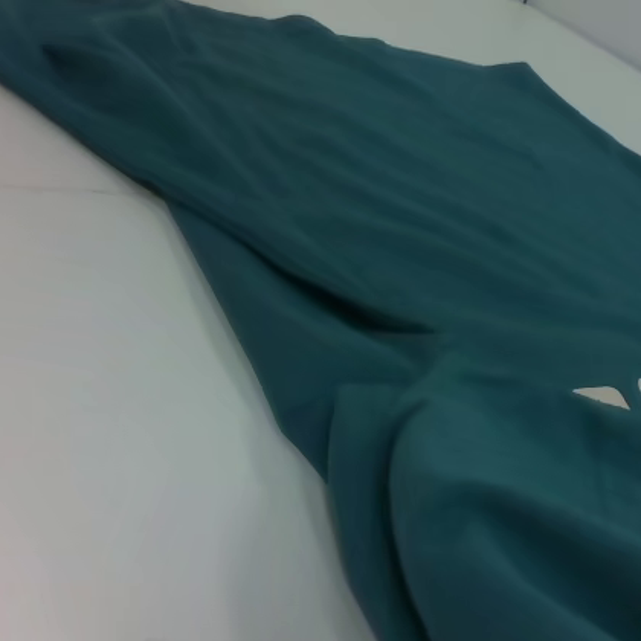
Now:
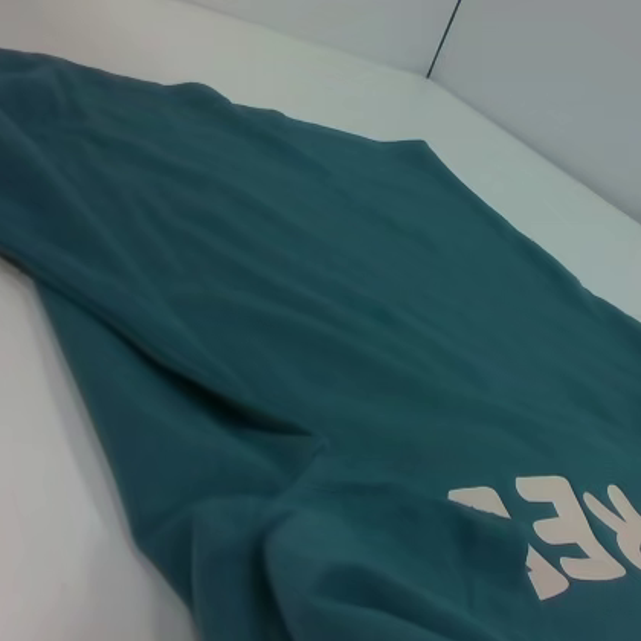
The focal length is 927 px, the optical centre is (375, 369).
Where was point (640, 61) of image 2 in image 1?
out of view
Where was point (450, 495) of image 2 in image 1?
[575, 391]
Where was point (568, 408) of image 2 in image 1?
out of view
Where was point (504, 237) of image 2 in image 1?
[613, 154]
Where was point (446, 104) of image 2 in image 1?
[545, 28]
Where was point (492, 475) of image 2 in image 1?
[614, 376]
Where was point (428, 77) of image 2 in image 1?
[525, 2]
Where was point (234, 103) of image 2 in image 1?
[336, 33]
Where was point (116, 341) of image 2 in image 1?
[247, 254]
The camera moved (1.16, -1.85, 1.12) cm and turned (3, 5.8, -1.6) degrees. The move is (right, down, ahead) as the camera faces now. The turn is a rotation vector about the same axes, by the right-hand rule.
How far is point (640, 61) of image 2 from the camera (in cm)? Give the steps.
Match in image 1: out of view, so can't triangulate
Depth by eye ≈ 102.0 cm
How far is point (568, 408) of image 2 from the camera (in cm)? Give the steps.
Match in image 1: out of view, so can't triangulate
Depth by eye ≈ 50.7 cm
